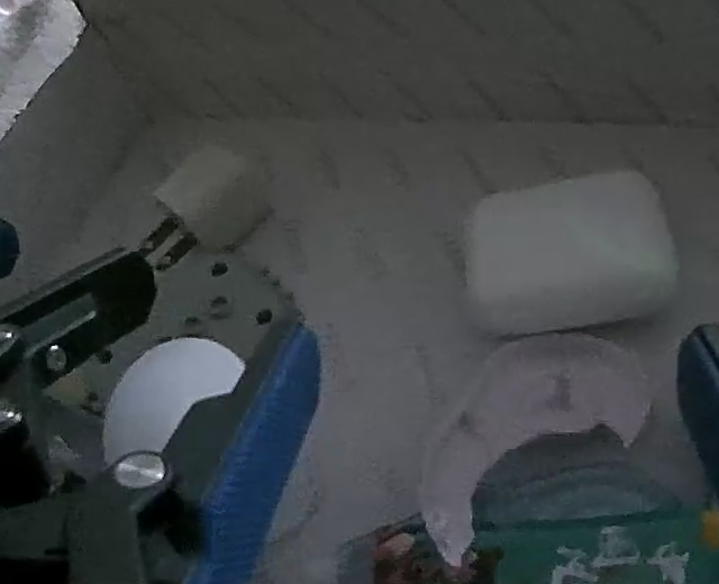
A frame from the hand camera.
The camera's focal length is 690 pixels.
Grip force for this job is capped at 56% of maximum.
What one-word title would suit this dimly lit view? Gloom
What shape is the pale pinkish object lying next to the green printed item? It is a curved crescent, like a horseshoe or an arch.
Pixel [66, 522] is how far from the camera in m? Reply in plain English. 0.080 m from the camera.
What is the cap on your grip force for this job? Grip force is capped at 56% of maximum.
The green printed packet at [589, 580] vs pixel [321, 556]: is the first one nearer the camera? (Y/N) Y
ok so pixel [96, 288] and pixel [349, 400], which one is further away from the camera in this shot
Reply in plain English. The farther one is pixel [349, 400].
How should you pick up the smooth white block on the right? Close your jaws gently on its opposite sides, since its smooth surface and rounded corners could let it slip.
